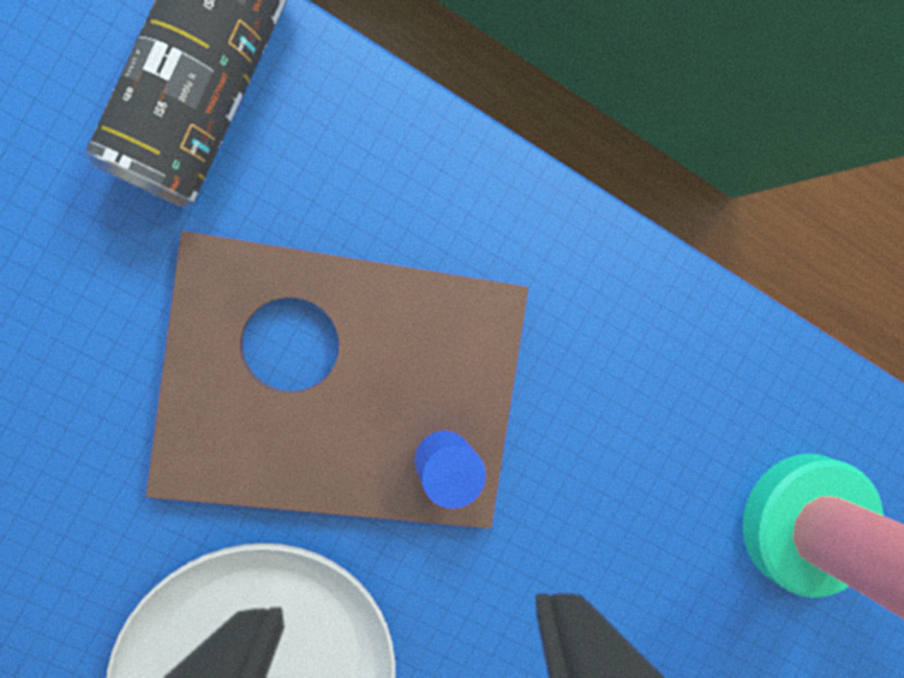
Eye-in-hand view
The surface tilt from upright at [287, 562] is 66°.
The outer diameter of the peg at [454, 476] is 1.3 inches.
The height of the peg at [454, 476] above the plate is 1.4 inches.
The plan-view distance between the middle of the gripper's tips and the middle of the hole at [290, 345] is 1.7 inches.
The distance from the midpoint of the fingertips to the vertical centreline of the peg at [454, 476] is 2.6 inches.
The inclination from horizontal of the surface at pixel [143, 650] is 25°.
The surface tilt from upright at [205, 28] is 76°.
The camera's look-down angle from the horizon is 80°.
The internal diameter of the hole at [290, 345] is 2.1 inches.
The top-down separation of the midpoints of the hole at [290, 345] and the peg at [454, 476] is 4.3 inches.
